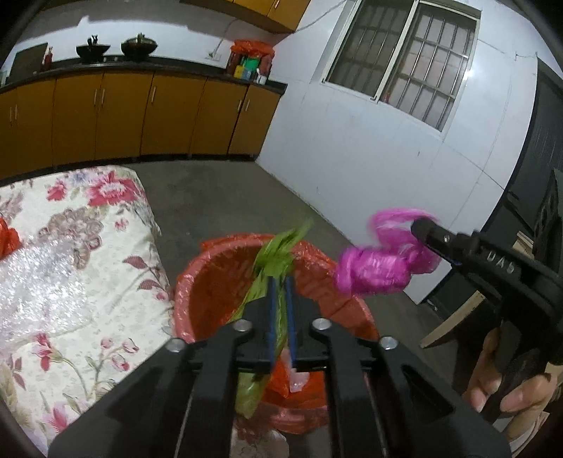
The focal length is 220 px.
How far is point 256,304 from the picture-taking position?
93 millimetres

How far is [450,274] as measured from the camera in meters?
1.07

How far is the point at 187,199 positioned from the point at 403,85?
5.785ft

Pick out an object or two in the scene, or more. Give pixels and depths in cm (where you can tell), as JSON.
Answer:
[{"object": "floral cloth", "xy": [88, 226]}, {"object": "green plastic bag", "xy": [278, 254], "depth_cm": 14.1}, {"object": "red bag", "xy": [218, 268], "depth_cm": 29.0}]

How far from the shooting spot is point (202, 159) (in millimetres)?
1795

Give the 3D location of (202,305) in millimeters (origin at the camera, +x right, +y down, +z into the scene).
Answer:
(-103, 100, 262)

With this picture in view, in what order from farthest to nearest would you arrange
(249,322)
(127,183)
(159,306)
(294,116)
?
(294,116) > (127,183) > (159,306) > (249,322)

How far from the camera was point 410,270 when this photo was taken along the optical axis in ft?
0.53

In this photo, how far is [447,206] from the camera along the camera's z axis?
986mm

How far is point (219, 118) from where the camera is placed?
156.9cm

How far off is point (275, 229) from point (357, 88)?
4.469 feet

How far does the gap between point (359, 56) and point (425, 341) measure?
217.6 centimetres

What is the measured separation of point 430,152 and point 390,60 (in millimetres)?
895

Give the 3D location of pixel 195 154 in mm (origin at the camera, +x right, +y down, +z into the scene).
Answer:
(-725, -645, 1664)

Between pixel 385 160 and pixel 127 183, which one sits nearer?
pixel 127 183

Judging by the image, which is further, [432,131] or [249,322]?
[432,131]

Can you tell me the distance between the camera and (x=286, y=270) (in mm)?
132

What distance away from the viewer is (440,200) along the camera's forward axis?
1018 millimetres
